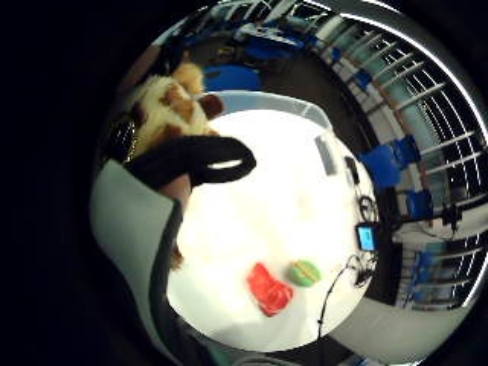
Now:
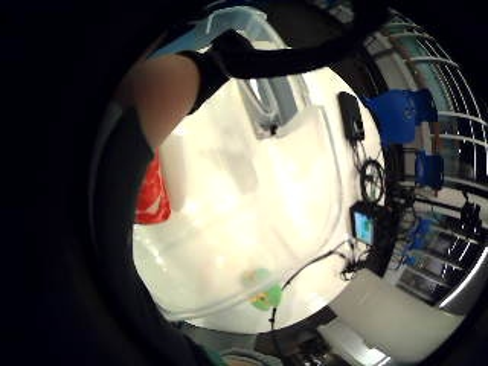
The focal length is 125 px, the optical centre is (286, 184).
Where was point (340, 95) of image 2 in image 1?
[341, 155]
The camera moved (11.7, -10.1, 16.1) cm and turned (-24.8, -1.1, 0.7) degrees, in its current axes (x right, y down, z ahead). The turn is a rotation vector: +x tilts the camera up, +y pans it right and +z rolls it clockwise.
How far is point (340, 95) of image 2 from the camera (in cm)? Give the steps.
Match in image 1: (341, 155)
Lens distortion: too large to triangulate
Estimated depth ≈ 27.6 cm
